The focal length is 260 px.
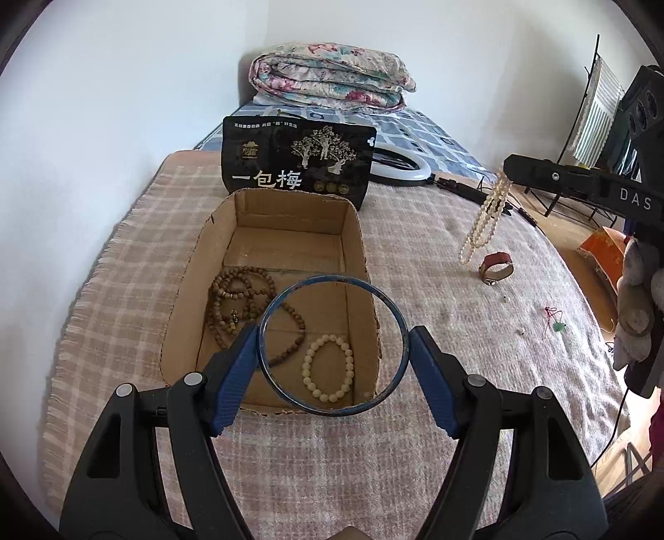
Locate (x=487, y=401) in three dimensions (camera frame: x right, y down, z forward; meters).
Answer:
(0.048, 0.043, 0.060)

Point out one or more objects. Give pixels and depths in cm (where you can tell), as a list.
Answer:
- blue bangle (334, 291)
- box (357, 249): 28.4 cm
- white bracelet (328, 366)
- pearl necklace (484, 220)
- red watch (496, 268)
- small green charm (558, 327)

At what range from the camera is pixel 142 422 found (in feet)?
0.174

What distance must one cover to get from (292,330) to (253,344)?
0.511 ft

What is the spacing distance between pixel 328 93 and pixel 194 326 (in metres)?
1.087

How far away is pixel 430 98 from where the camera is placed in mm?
1359

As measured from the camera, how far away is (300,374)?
223 mm

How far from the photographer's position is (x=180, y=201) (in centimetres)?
38.4

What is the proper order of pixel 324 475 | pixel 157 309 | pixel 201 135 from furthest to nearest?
1. pixel 201 135
2. pixel 157 309
3. pixel 324 475

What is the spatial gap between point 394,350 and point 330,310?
8.3 cm

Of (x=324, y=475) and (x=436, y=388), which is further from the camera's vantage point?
(x=324, y=475)

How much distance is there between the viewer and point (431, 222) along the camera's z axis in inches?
17.44

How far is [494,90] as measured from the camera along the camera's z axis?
124.4 cm

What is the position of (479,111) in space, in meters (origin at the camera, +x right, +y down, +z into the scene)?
(1.057, -1.080, 1.394)

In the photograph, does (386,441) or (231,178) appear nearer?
(386,441)

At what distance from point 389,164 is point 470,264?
0.340m

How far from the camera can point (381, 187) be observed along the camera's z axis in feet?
1.647

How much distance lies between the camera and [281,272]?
1.007 ft
